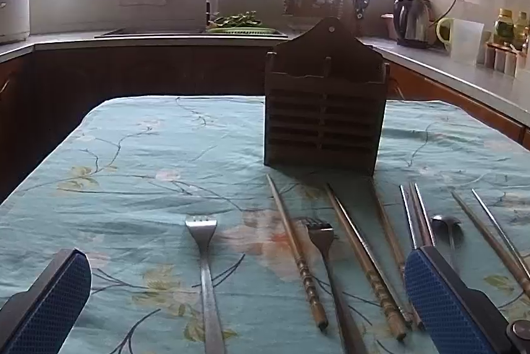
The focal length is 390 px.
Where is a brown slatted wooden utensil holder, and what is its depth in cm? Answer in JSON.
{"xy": [326, 104], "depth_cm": 44.6}
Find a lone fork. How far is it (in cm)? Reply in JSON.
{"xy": [208, 299], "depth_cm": 26.1}
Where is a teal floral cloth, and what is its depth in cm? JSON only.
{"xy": [132, 188], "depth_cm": 41.4}
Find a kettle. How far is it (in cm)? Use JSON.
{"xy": [412, 21], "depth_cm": 163.4}
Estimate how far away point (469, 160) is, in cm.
52.4
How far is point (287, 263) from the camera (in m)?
0.303
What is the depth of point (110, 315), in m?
0.237
